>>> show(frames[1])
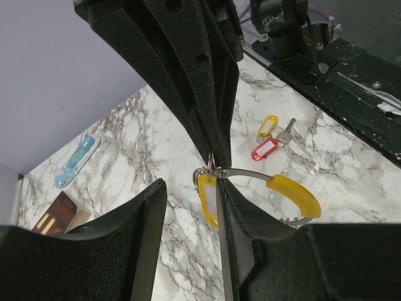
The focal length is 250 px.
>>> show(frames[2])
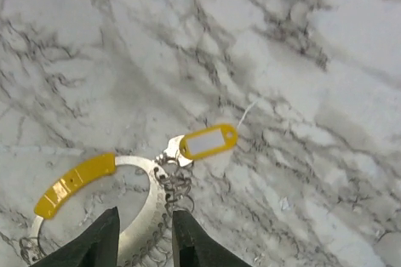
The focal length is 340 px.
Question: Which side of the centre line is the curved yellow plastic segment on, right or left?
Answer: Left.

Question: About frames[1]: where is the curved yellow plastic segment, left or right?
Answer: Right.

